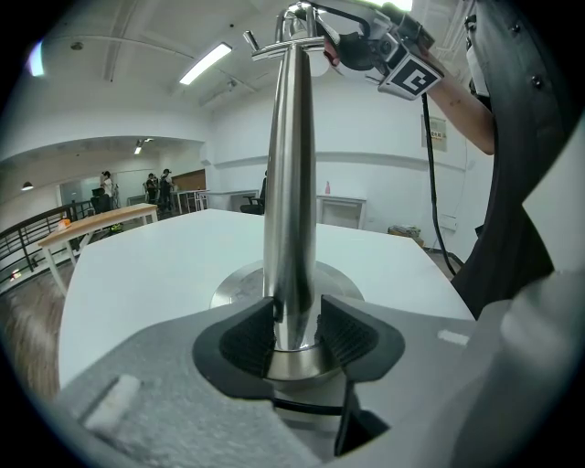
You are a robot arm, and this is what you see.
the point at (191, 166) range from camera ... 3.63 m.
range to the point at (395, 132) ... 1.65 m.
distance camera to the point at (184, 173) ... 3.87 m.
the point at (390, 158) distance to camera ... 1.87 m.
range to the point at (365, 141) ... 1.91 m.
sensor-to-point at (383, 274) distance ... 0.21 m.
